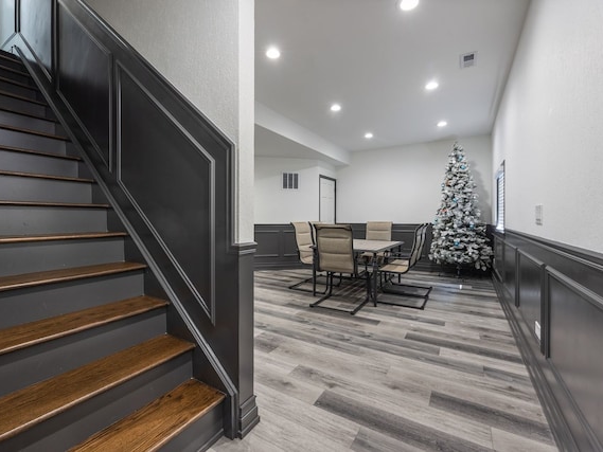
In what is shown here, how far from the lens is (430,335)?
2.62m

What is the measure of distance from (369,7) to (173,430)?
3117 millimetres

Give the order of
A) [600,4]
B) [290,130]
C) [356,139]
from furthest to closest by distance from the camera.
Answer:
[356,139] > [290,130] > [600,4]

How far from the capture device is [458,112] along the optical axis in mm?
4558

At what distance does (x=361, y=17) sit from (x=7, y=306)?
3.09 meters

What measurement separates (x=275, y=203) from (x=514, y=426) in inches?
217

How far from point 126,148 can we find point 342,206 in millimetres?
6007

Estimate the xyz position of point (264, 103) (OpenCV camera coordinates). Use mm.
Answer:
(-582, -1919, 4304)

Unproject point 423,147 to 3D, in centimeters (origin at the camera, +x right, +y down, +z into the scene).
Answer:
(284, -182, 643)

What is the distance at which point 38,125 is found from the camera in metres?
2.28

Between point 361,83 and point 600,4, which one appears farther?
point 361,83

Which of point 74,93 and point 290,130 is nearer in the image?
point 74,93

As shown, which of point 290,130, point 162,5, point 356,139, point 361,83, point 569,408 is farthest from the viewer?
point 356,139

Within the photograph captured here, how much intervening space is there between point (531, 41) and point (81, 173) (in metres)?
3.72

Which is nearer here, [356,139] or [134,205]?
[134,205]

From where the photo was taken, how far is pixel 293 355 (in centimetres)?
222

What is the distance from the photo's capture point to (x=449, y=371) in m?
2.00

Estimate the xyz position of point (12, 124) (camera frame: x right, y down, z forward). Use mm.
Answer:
(-2227, -782, 2114)

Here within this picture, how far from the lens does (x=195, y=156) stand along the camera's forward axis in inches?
60.5

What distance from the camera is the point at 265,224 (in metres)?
6.30

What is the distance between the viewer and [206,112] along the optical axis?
4.99 ft

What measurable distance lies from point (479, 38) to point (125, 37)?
3.13m

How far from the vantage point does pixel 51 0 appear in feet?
8.51
